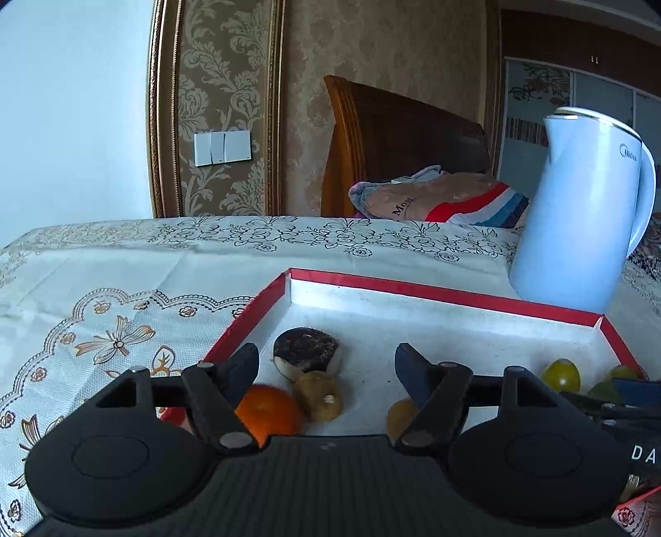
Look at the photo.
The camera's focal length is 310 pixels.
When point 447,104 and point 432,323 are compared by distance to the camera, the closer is point 432,323.
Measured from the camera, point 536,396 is 7 cm away.
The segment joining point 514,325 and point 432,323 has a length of 8 cm.
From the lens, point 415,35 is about 124 cm away.
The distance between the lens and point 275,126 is 87 cm.
